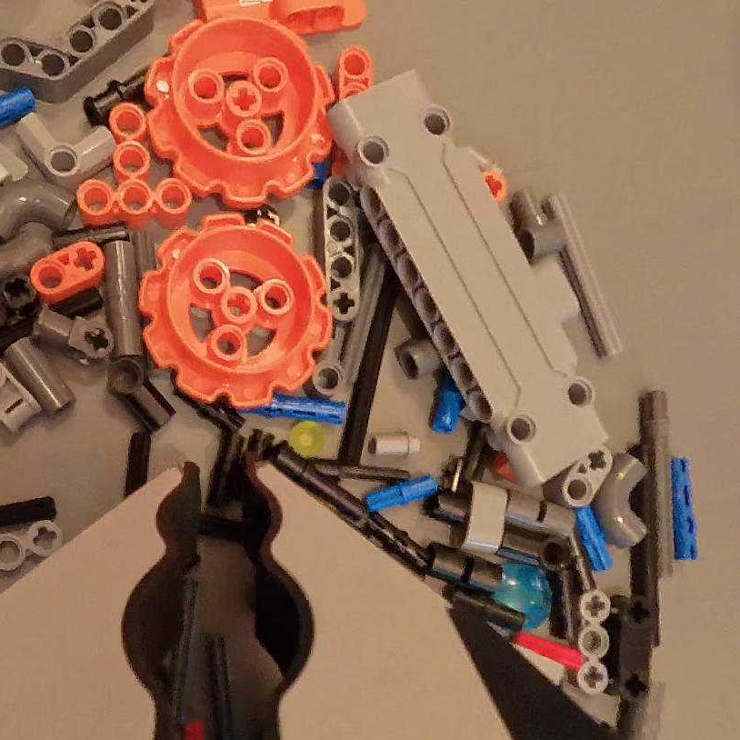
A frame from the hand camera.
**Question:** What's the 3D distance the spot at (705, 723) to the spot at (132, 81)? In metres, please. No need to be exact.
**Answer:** Roughly 0.19 m

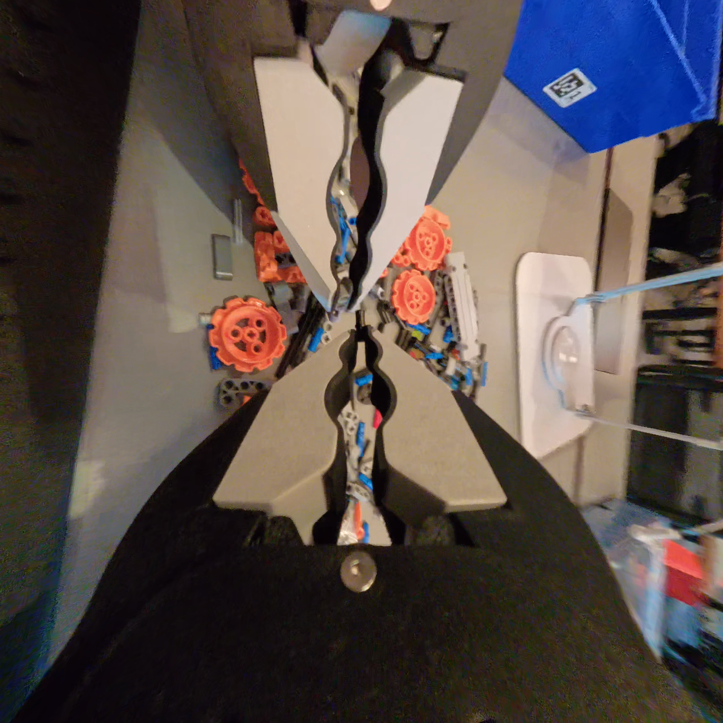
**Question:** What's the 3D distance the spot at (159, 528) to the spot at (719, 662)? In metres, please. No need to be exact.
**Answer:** Roughly 4.52 m

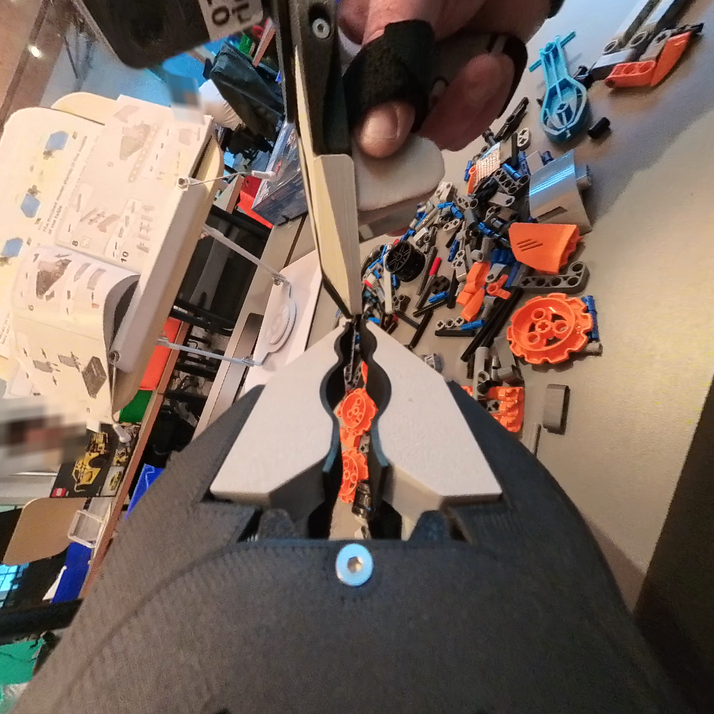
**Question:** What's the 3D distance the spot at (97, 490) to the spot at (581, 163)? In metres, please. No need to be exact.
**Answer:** Roughly 2.16 m

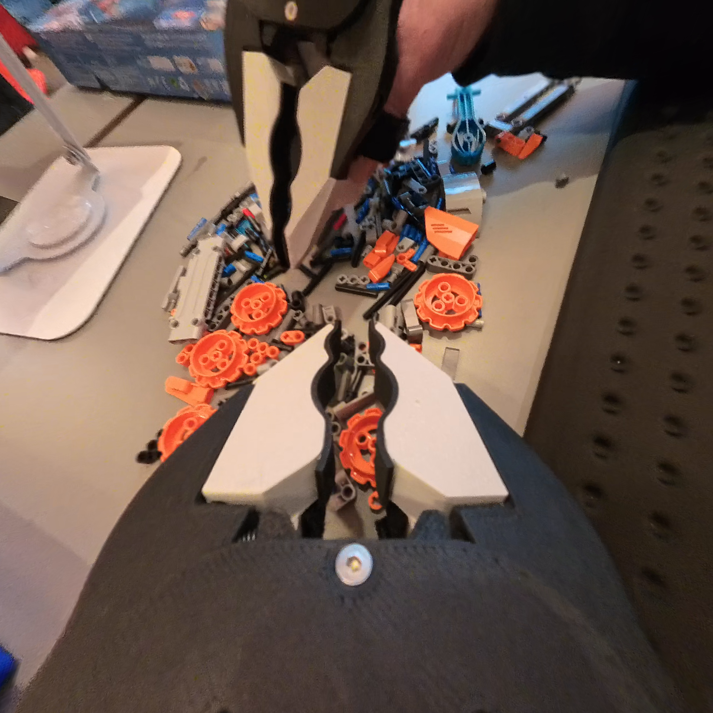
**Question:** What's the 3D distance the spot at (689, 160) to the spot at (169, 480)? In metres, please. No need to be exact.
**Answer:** Roughly 0.31 m

